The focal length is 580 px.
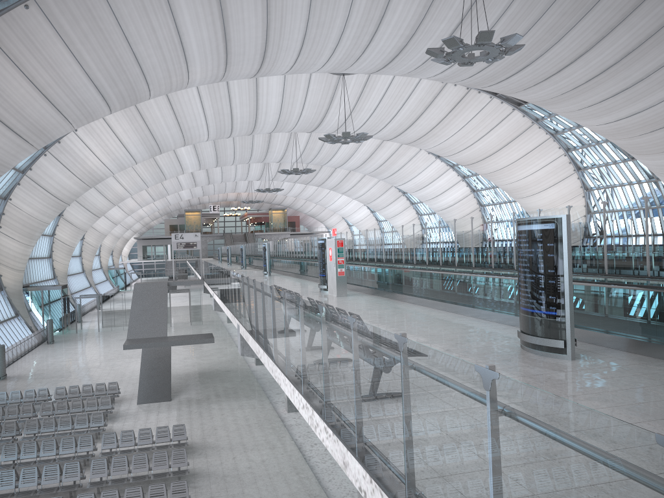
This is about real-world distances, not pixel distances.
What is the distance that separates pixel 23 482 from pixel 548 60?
102 ft

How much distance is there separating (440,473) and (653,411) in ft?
10.8

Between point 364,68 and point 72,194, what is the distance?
25.1m

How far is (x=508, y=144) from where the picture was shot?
50.3 metres

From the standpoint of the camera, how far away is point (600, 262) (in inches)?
415

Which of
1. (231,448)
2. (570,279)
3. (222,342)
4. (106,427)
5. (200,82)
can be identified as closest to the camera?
(570,279)

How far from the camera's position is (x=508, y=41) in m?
22.3

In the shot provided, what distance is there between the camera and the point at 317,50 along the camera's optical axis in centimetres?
3008

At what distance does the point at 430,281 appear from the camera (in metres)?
14.1

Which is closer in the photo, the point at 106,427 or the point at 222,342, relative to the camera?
the point at 106,427

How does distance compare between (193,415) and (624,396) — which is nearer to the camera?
(624,396)

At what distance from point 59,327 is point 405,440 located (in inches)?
1999

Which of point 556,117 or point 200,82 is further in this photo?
point 556,117

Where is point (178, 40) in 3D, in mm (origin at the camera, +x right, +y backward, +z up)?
(-6908, -25903, 9391)

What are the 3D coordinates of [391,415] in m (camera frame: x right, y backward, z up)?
(0.37, -3.51, -1.02)

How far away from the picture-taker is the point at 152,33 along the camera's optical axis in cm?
2489

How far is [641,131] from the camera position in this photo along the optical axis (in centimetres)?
3667

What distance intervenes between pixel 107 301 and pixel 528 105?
1510 inches

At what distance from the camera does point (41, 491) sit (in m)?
15.1

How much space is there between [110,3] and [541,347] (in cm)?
2200

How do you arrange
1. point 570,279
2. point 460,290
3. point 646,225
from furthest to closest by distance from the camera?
point 460,290 > point 646,225 > point 570,279

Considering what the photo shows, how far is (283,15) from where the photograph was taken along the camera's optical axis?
26407 mm

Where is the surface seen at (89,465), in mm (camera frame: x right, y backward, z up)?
(-7570, -17974, -6759)
